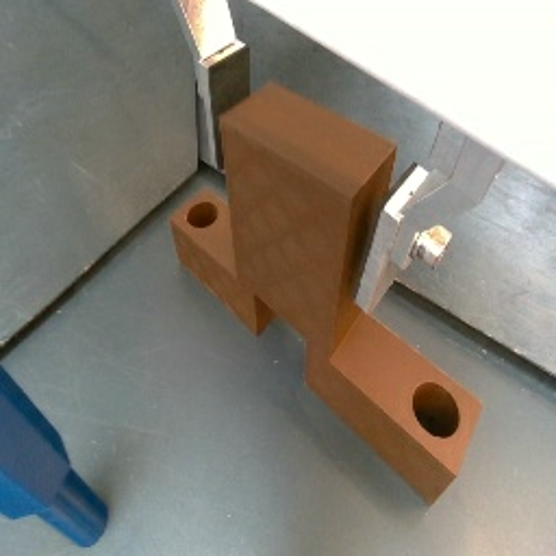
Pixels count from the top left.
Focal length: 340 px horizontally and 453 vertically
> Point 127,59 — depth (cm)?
22.1 centimetres.
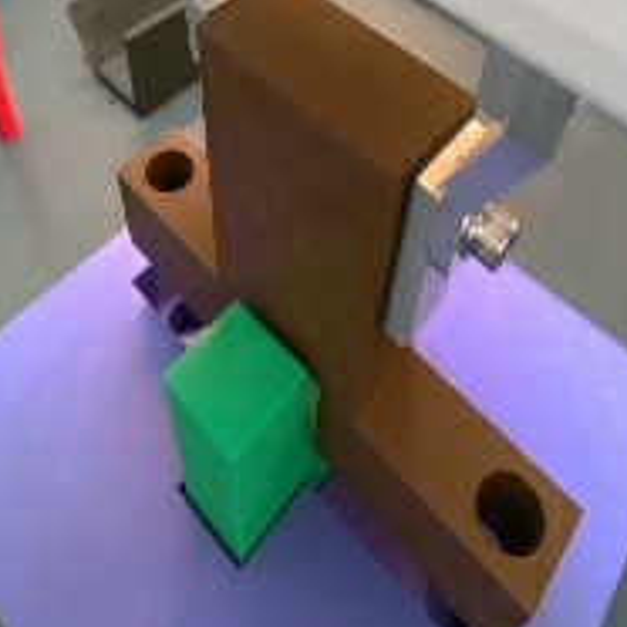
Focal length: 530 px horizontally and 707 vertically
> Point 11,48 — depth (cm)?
42.3 centimetres.
